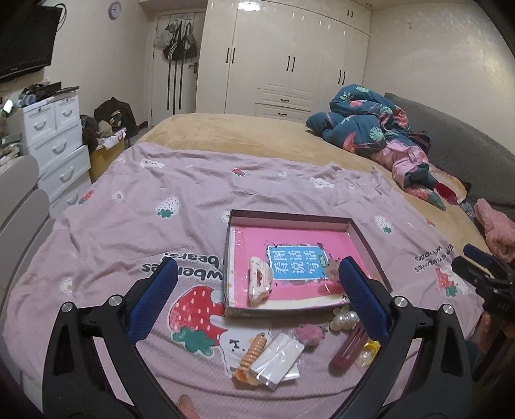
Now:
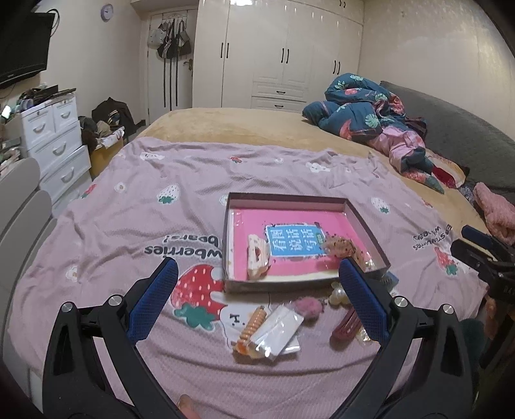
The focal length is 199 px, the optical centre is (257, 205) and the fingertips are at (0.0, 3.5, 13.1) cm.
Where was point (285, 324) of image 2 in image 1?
[286, 353]
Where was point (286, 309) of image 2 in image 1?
[287, 337]
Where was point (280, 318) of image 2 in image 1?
[281, 347]
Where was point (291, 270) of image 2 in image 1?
[293, 295]
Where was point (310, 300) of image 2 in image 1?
[311, 329]
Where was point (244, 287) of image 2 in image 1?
[244, 313]
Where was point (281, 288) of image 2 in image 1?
[282, 314]
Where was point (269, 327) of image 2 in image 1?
[269, 356]
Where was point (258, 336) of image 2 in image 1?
[259, 365]
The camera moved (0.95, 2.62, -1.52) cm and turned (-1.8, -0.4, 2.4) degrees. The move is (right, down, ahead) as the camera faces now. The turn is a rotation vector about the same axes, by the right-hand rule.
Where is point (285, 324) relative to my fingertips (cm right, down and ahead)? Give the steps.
Match in image 1: (286, 353)
Lens distortion: too large to triangulate
Estimated depth ≈ 21.7 cm
Right of the camera ≈ 3.6 cm
Down from the camera ≈ 15.0 cm
From the fingertips = (right, down, depth) - fingertips = (3.6, 15.0, 21.7) - (0.0, 3.5, 13.1) = (3.6, 11.5, 8.6) cm
Would closing now pinch that exact spot? no
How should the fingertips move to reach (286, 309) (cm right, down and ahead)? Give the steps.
Match in image 1: (287, 337)
Lens distortion: too large to triangulate
Estimated depth ≈ 23.7 cm
Right of the camera ≈ 3.9 cm
Down from the camera ≈ 13.9 cm
From the fingertips = (right, down, depth) - fingertips = (3.9, 13.9, 23.7) - (0.0, 3.5, 13.1) = (3.9, 10.4, 10.6) cm
Would closing now pinch that exact spot? no
